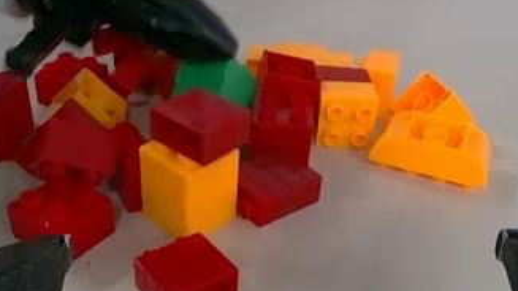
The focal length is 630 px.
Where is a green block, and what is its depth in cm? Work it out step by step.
Location: (227, 78)
Endpoints: (178, 72), (255, 85)
Size in the image = sqrt((255 - 178)^2 + (85 - 72)^2) = 78 px
Physical size ≈ 4.1 cm
Distance = focal length * physical size / size in the image = 630 * 4.1 / 78 = 33.1 cm
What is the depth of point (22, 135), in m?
0.315
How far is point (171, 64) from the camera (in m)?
0.342
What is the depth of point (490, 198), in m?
0.311
